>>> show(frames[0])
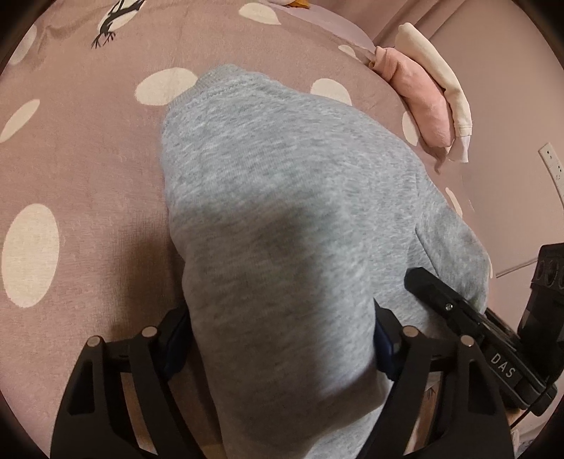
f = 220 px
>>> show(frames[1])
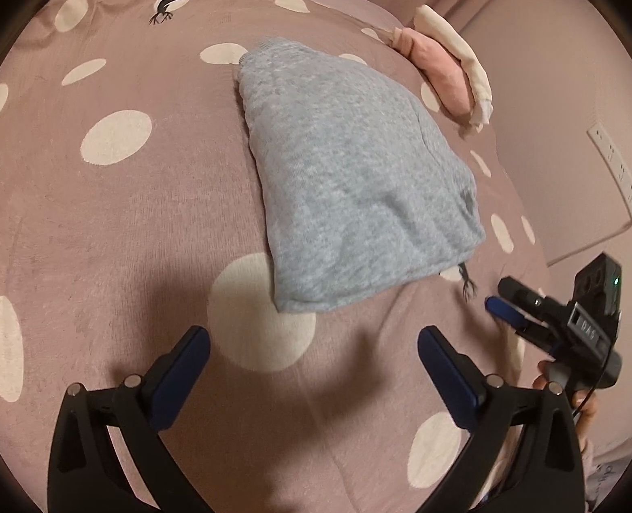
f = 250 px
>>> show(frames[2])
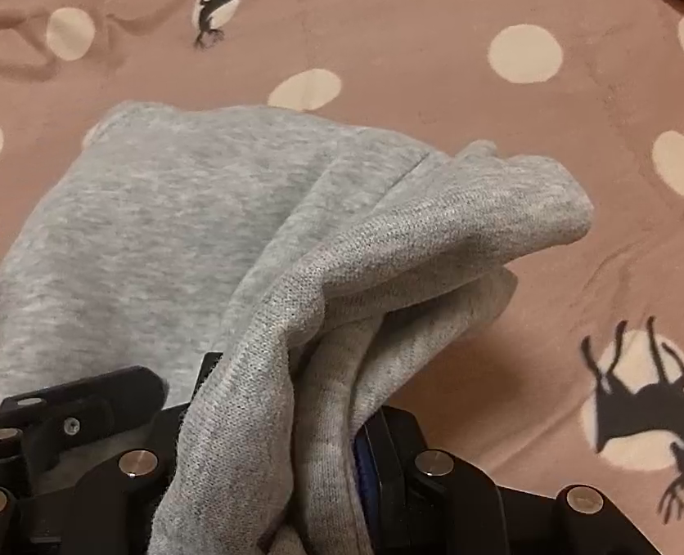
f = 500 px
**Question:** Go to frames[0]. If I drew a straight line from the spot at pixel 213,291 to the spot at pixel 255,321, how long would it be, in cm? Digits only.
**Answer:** 1.8

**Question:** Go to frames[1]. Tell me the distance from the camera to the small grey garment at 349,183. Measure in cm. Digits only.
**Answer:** 13.5

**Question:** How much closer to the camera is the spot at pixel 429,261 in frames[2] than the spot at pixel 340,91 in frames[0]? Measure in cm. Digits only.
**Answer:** 15.2

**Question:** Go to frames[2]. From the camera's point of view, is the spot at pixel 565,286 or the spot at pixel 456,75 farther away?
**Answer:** spot at pixel 456,75

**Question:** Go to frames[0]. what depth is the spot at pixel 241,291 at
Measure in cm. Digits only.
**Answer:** 6.9

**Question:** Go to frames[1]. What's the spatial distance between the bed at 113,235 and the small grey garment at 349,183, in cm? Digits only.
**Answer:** 14.1

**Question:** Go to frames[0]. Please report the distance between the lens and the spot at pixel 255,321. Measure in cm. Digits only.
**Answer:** 6.6

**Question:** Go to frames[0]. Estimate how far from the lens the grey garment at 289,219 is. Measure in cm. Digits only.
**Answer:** 7.6

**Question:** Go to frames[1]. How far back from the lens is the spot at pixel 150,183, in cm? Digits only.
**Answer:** 13.1

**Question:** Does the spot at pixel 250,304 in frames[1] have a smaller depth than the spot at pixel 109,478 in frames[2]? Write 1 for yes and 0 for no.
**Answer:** 0

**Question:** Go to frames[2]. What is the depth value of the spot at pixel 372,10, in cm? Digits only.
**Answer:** 42.8

